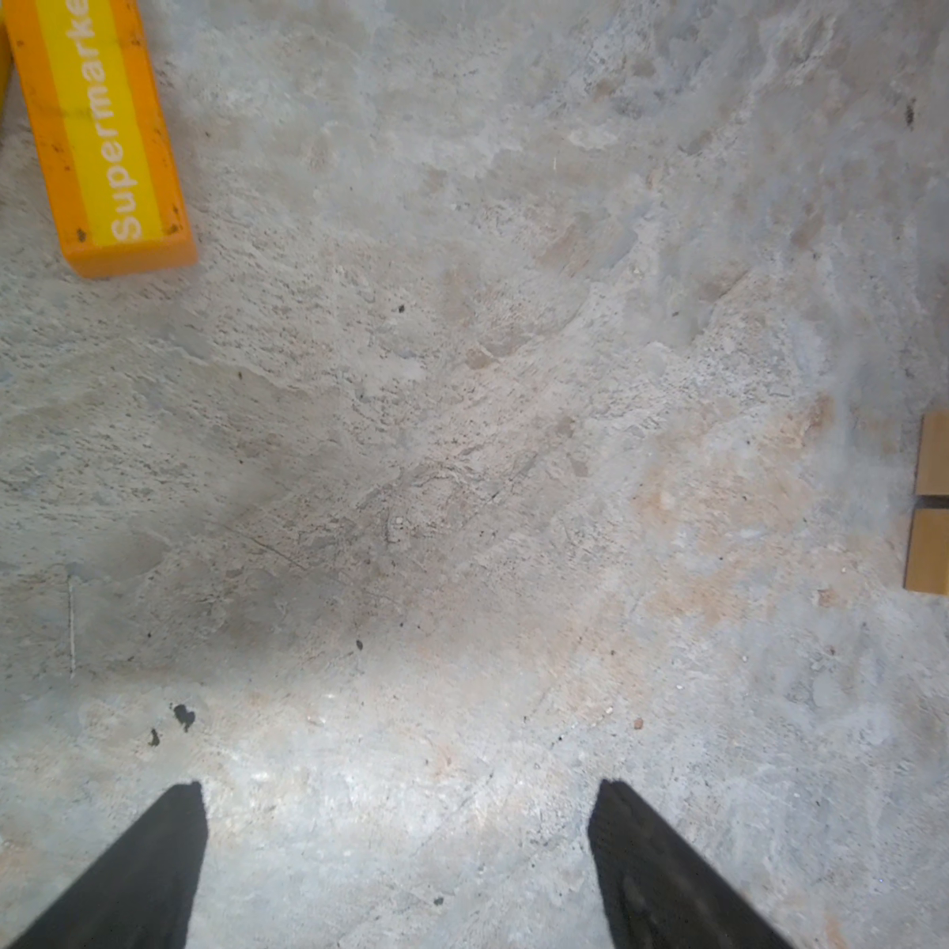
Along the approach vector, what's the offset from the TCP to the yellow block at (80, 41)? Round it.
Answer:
About 0.09 m
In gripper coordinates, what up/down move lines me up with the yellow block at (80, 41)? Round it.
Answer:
Up: 0.12 m
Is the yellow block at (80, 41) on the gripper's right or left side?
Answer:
Left
